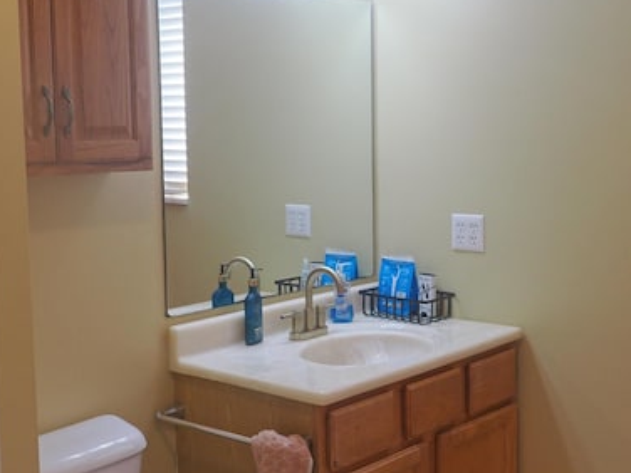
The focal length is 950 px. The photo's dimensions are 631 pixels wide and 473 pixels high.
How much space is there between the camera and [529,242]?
119 inches

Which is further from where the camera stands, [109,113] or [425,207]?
[425,207]

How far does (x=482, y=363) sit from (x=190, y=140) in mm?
1112

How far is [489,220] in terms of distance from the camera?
311 cm

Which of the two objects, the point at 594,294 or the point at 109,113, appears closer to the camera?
the point at 109,113

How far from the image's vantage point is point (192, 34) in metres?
2.73

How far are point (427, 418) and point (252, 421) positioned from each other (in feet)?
1.69

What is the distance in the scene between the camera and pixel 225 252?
112 inches

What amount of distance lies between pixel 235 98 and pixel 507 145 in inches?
34.7

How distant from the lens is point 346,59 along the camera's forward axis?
326 cm

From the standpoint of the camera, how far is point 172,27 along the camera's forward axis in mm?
2673

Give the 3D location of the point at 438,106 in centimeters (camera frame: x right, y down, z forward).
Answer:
(41, -44, 319)

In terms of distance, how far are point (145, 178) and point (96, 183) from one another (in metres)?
0.17

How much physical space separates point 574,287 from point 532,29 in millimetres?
810

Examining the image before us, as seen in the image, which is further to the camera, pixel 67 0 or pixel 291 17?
pixel 291 17

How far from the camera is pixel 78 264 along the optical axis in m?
2.47

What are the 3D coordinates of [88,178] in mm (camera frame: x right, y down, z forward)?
(-598, -152, 2468)

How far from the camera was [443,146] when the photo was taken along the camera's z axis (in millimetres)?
3190

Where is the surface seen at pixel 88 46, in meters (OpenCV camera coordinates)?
(-0.55, -0.46, 2.26)

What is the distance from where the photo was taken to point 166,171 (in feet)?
8.77

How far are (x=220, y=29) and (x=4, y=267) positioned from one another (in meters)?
1.62
